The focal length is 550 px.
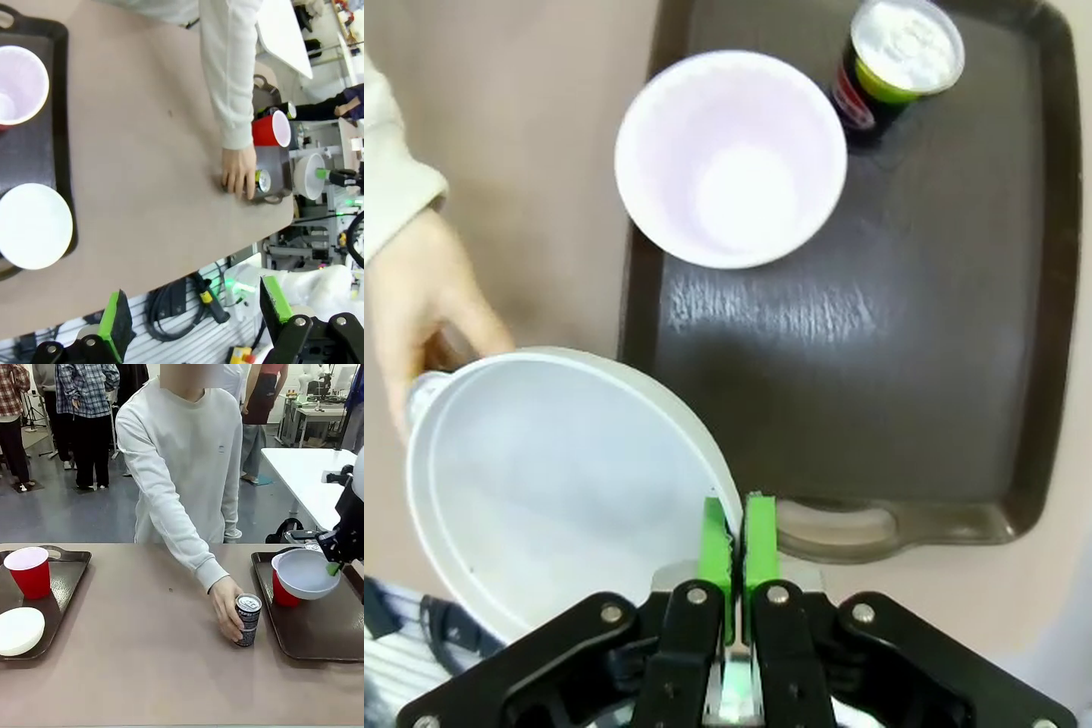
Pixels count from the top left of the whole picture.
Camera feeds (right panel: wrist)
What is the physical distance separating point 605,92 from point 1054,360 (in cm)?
34.5

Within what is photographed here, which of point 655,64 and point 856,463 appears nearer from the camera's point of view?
point 655,64

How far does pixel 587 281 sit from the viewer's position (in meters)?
0.345

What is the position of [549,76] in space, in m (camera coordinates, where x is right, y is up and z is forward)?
(-0.122, 0.197, 0.328)

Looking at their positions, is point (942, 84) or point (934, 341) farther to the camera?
point (934, 341)

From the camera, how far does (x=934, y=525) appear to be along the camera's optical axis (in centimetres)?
33.7

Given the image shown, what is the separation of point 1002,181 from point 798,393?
197 millimetres

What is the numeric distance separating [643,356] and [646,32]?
0.220 m

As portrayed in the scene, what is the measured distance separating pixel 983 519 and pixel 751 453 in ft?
0.550

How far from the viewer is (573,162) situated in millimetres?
335

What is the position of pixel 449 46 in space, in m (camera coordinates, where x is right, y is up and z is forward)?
(-0.209, 0.240, 0.330)

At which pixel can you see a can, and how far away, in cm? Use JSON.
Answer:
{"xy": [895, 62], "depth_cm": 20.7}

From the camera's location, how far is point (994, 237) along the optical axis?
0.326 meters

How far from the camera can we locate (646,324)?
336 millimetres

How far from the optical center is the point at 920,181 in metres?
0.325

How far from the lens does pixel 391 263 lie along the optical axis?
240 millimetres

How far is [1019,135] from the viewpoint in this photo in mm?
316

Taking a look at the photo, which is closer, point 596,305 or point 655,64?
point 655,64
